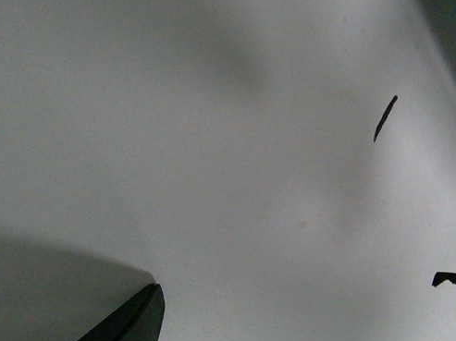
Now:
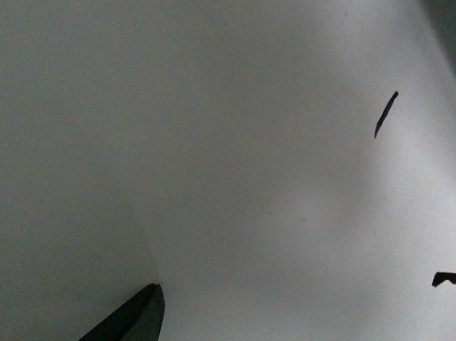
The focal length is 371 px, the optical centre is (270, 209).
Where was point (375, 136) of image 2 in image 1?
[375, 140]
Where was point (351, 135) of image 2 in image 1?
[351, 138]
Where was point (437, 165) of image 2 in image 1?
[436, 168]
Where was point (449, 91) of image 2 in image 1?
[448, 95]
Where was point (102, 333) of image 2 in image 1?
on the gripper
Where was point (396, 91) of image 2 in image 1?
[395, 96]
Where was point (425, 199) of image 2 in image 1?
[425, 201]
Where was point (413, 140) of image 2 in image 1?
[413, 143]
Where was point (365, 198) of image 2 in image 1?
[366, 200]
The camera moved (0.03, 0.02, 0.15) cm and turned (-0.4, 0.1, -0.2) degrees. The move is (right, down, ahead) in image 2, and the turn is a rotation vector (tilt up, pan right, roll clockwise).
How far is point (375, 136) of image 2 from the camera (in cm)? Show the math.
Match in image 1: (375, 140)
Lens distortion: small
Corrected for the turn = (375, 140) rotated by (0.4, -0.1, 0.2) degrees = (375, 138)
Shift in y = 138 - 136 = 2 px, too small to triangulate
Depth by eye ≈ 15.5 cm
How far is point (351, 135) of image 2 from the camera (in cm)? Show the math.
Match in image 1: (351, 138)
Lens distortion: small
Corrected for the turn = (351, 138) rotated by (0.4, -0.1, 0.2) degrees = (351, 136)
Shift in y = 136 - 135 = 1 px, too small to triangulate
Depth by eye ≈ 14.4 cm
